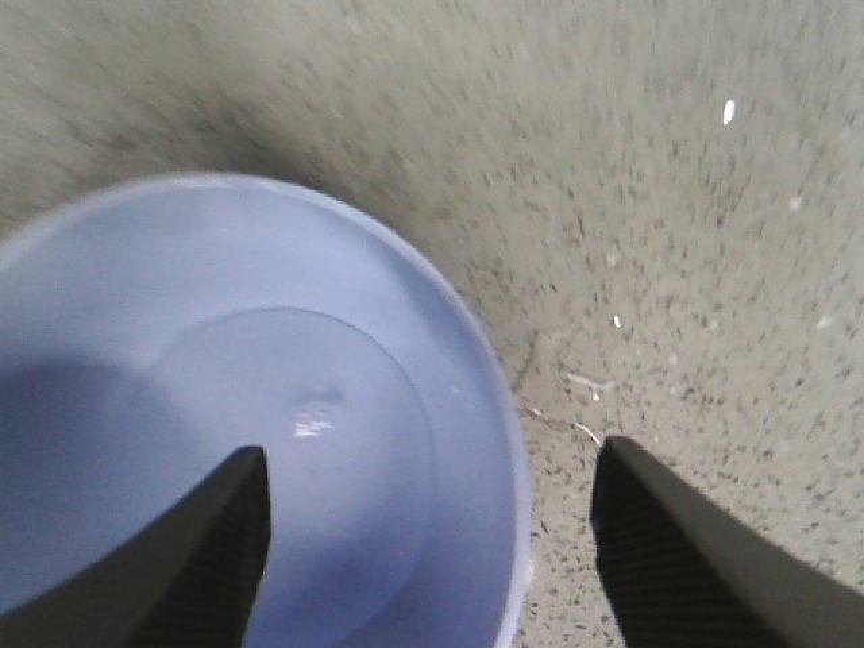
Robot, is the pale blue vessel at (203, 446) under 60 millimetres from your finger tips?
no
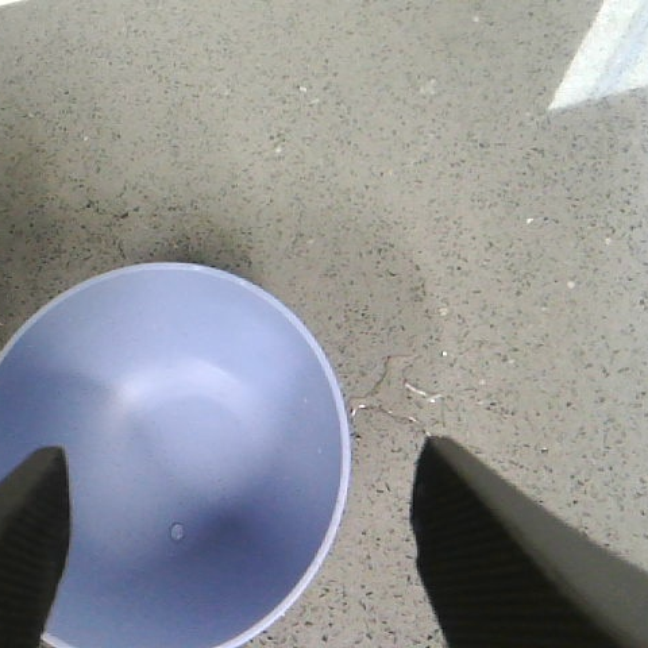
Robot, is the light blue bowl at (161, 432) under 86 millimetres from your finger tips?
no
